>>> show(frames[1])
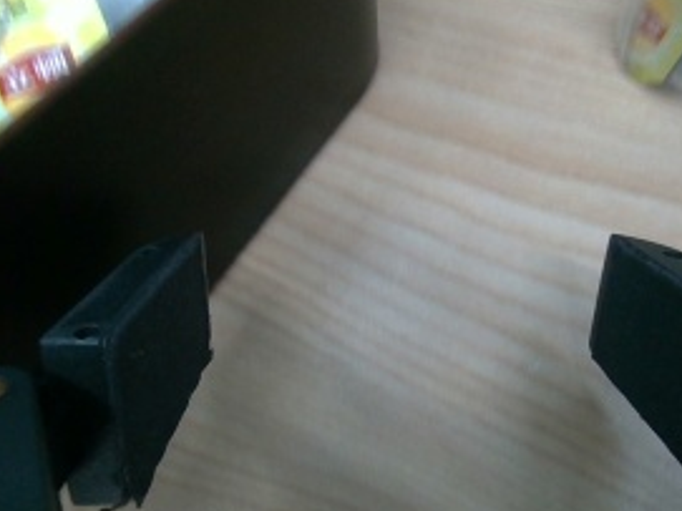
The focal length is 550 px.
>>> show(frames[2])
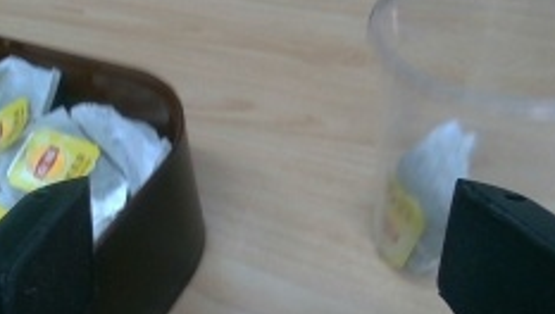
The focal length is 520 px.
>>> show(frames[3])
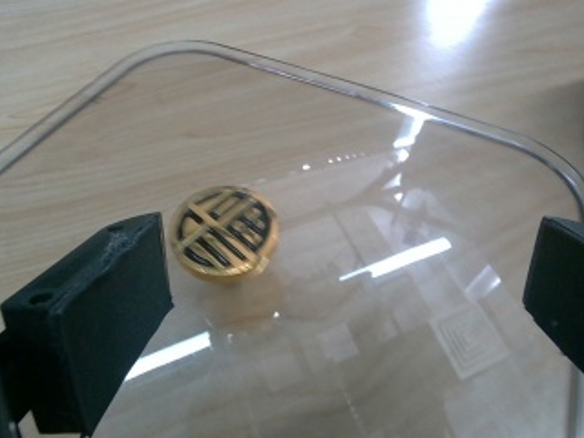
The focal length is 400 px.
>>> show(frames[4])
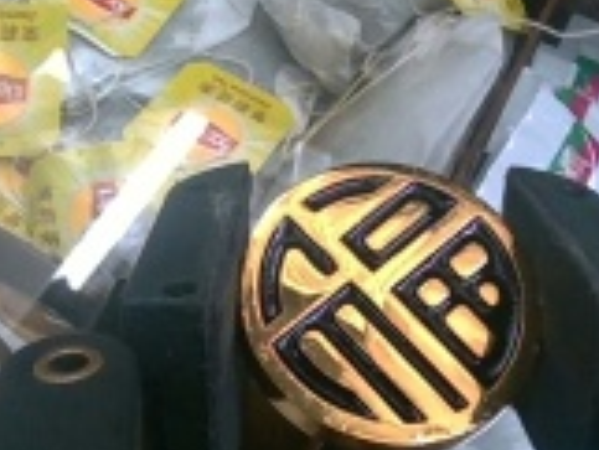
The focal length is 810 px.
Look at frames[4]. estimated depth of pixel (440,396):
3.4 inches
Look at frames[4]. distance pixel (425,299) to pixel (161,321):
1.3 inches
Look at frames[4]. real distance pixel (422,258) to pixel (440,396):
0.6 inches
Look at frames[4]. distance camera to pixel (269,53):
7.3 inches
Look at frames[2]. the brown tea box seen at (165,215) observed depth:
6.6 inches
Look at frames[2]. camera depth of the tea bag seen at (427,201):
6.9 inches
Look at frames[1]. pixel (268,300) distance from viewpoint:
4.9 inches
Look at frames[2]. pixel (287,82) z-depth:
11.6 inches
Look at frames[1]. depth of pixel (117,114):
3.3 inches
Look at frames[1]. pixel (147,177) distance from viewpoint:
3.7 inches
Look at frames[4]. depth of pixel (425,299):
3.6 inches
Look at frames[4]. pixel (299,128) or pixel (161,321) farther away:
pixel (299,128)
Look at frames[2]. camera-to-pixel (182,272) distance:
7.5 inches
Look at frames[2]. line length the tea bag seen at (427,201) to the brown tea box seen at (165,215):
3.4 inches
